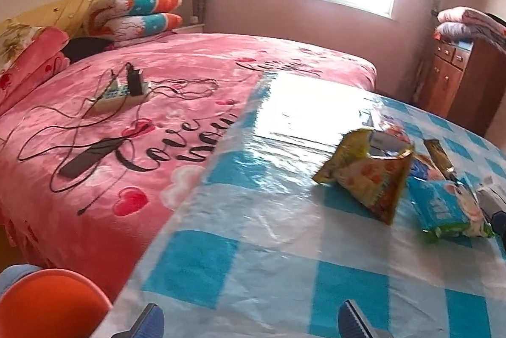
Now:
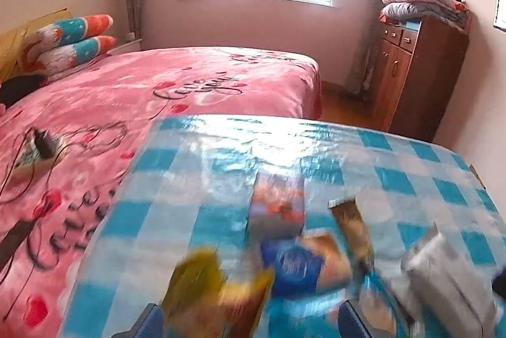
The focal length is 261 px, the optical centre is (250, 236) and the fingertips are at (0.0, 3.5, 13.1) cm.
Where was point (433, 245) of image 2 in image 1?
[492, 185]
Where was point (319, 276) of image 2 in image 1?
[427, 174]
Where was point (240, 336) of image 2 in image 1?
[394, 185]
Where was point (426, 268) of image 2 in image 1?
[490, 193]
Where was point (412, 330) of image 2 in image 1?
[489, 225]
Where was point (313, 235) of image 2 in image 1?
[418, 153]
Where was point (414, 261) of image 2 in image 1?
[481, 188]
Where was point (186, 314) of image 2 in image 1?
[350, 166]
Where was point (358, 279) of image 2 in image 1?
[451, 180]
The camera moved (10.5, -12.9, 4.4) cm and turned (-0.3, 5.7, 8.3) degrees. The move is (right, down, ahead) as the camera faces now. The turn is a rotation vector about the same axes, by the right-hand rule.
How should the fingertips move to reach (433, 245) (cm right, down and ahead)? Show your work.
Same point in image 1: (492, 185)
Lens distortion: too large to triangulate
Estimated depth ≈ 22.7 cm
Right of the camera ≈ 19.4 cm
Down from the camera ≈ 0.9 cm
From the fingertips = (right, down, depth) − fingertips = (19.4, 0.9, 22.7) − (0.0, 3.5, 13.1) = (19.4, -2.6, 9.6) cm
If I closed now, would that point be between the fingertips? no
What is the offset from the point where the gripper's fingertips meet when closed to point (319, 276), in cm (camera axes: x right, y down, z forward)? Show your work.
Same point in image 1: (427, 174)
Lens distortion: too large to triangulate
Estimated depth ≈ 21.0 cm
Right of the camera ≈ 5.7 cm
Down from the camera ≈ 3.3 cm
From the fingertips = (right, down, depth) − fingertips = (5.7, 3.3, 21.0) − (0.0, 3.5, 13.1) = (5.7, -0.2, 7.9) cm
If I closed now, would that point be between the fingertips? no
